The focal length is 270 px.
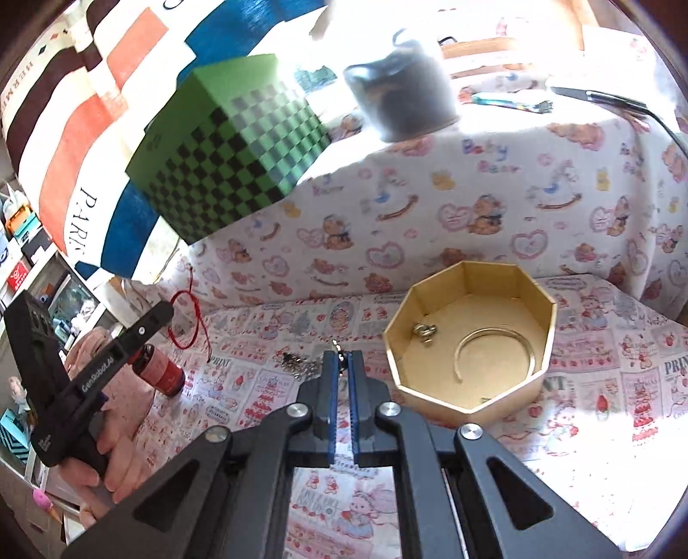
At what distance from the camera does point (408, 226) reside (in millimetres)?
209

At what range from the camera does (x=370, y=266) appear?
254mm

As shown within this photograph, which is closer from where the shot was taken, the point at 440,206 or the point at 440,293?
the point at 440,206

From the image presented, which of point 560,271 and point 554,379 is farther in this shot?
point 560,271

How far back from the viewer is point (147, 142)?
167mm

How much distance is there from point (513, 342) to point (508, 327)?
0.59 inches

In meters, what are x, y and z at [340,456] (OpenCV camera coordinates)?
(-0.002, 0.128, 0.174)

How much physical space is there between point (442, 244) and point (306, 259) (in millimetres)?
140

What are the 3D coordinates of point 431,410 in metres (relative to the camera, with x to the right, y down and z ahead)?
(0.057, 0.076, 0.149)

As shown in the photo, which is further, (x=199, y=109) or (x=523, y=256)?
(x=523, y=256)

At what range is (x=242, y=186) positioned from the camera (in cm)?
19.5

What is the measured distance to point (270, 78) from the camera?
182 millimetres

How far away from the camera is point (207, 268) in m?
0.350

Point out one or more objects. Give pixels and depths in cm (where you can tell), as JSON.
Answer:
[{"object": "gold octagonal box", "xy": [471, 340], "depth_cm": 18.9}, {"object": "gold bangle", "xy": [495, 348]}, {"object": "silver chain", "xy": [301, 366]}, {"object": "dark round container", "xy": [400, 95], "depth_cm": 14.3}]

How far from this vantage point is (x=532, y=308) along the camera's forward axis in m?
0.166

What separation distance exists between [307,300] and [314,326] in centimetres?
5.1

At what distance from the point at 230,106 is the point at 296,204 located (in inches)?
4.13

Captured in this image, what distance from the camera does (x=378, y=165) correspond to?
176 millimetres
